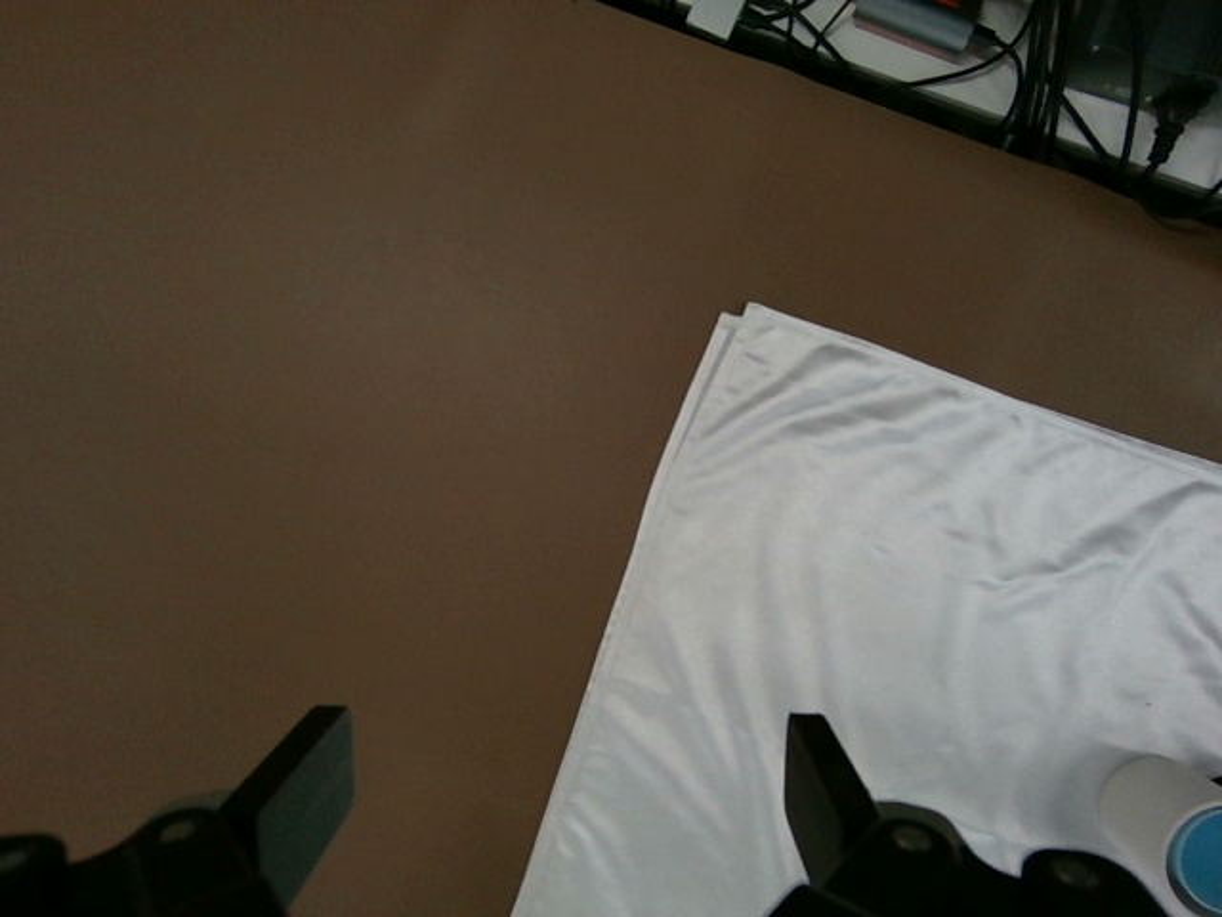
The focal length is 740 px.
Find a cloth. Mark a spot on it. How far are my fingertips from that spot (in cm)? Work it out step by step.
Where the fingertips would meet: pixel (570, 746), depth ≈ 16.4 cm
Cloth: pixel (951, 568), depth ≈ 61.3 cm
Ahead = object depth - fingertip depth = 61.3 - 16.4 = 44.9 cm
Right of the fingertips ≈ 28.9 cm
Down from the fingertips ≈ 2.2 cm
Straight-line distance = √(ahead² + right² + down²) = √(44.9² + 28.9² + 2.2²) = 53.4 cm
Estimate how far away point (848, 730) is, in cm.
62.2
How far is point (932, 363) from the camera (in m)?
0.610
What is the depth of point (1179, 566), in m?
0.600
